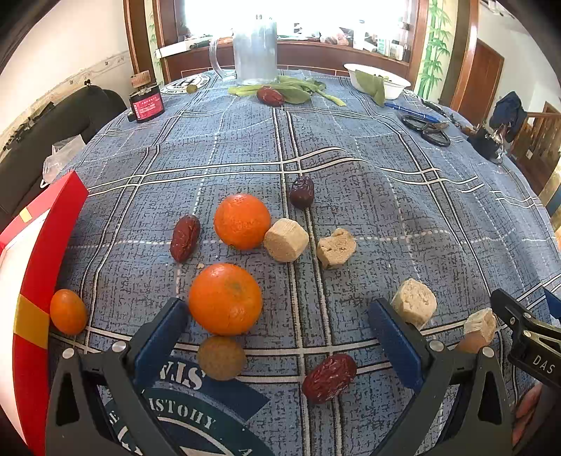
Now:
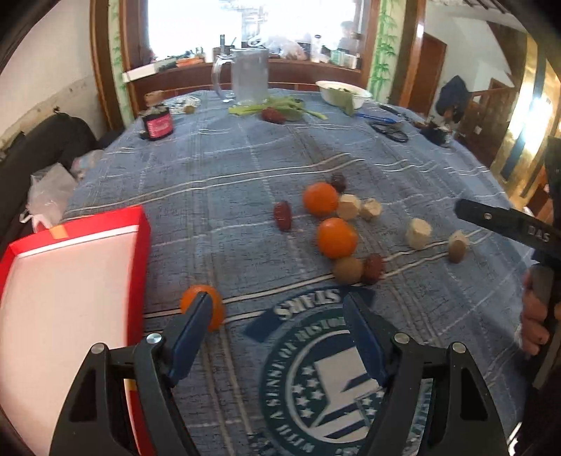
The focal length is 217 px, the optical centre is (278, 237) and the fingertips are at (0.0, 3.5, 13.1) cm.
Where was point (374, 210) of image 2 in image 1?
[338, 254]
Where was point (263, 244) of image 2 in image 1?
[147, 275]
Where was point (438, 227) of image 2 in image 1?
[458, 294]
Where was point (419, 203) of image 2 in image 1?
[438, 246]
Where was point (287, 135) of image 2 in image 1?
[268, 119]
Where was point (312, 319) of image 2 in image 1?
[160, 394]
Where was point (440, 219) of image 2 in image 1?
[467, 279]
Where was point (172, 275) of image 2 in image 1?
[71, 286]
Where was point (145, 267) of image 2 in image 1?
[58, 268]
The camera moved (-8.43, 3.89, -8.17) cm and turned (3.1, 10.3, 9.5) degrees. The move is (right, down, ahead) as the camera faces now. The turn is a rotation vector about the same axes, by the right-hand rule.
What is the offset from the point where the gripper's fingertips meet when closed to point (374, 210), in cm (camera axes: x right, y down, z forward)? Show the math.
Match in image 1: (338, 254)
Lens distortion: too large to triangulate
Estimated depth ≈ 20.3 cm
Right of the camera ≈ 9.8 cm
Down from the camera ≈ -2.7 cm
Offset = (right, down, depth) - fingertips = (9.8, -2.7, 20.3) - (0.0, 3.5, 13.1) = (9.8, -6.2, 7.2) cm
Between the fingers? no
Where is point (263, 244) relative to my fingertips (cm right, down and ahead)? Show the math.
Match in image 1: (147, 275)
Lens distortion: too large to triangulate
Estimated depth ≈ 18.3 cm
Right of the camera = (x - centre x) * depth / focal length = (263 - 278) * 18.3 / 217 = -1.3 cm
Down from the camera = (y - centre y) * depth / focal length = (244 - 237) * 18.3 / 217 = 0.6 cm
Offset = (right, down, depth) - fingertips = (-1.3, 0.6, 18.3) - (0.0, 3.5, 13.1) = (-1.3, -2.9, 5.2) cm
Between the fingers? no
